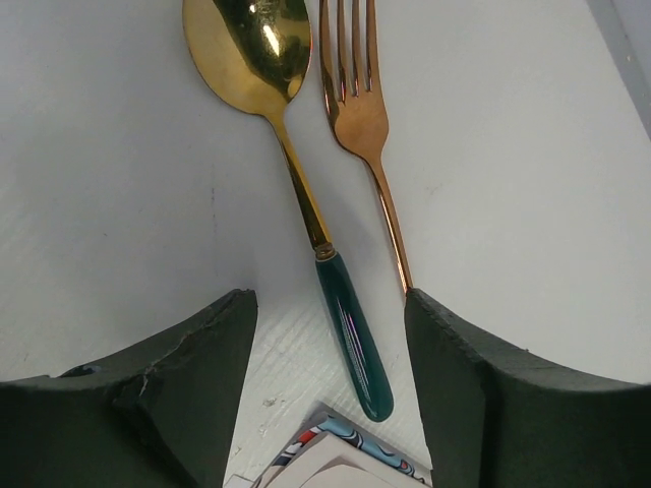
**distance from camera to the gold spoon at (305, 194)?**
148mm

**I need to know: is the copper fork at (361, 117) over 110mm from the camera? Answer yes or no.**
yes

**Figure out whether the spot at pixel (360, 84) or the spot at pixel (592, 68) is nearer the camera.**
the spot at pixel (360, 84)

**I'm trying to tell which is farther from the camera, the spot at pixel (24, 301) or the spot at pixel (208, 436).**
the spot at pixel (24, 301)

